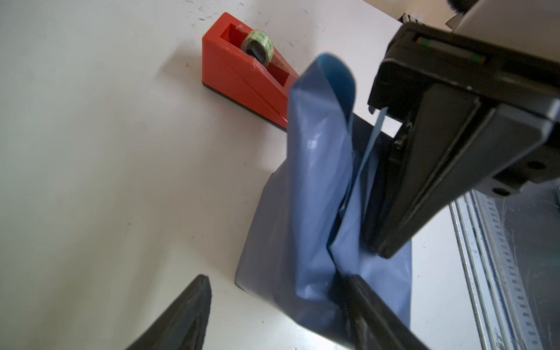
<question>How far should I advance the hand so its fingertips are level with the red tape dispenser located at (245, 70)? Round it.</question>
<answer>19 cm.</answer>
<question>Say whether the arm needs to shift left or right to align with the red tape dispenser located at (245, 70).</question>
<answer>Left.</answer>
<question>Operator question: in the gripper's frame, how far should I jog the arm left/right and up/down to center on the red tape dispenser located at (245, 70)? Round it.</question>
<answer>Left by 4 cm; up by 9 cm.</answer>
